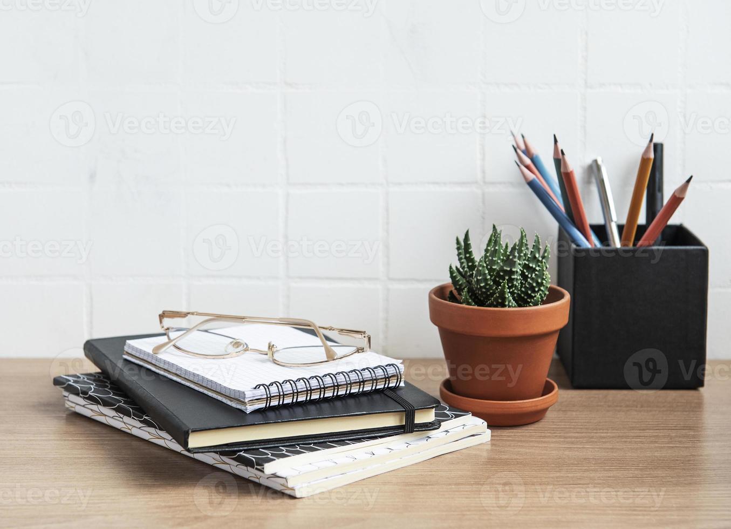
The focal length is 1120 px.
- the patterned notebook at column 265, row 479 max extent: 9.6 inches
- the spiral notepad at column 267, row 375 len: 6.5 inches
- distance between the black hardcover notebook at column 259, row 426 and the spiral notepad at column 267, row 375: 1.6 inches
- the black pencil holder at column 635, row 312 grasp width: 4.2 inches
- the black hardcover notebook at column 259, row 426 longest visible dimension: 8.0 inches
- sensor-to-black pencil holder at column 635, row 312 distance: 30.1 inches
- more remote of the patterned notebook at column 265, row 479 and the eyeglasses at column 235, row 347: The eyeglasses
